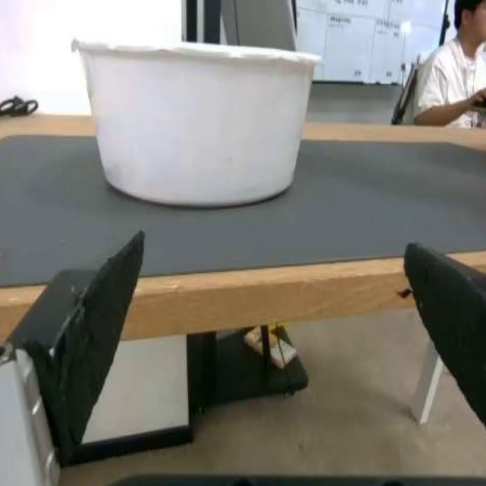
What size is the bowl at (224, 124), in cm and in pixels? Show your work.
Physical span ≈ 18.4 cm
Edges: (94, 122), (302, 126)
Span in the image = sqrt((302 - 94)^2 + (126 - 122)^2) = 208 px
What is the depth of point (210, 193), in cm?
28.8
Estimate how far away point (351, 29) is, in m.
2.848
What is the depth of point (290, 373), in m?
1.258
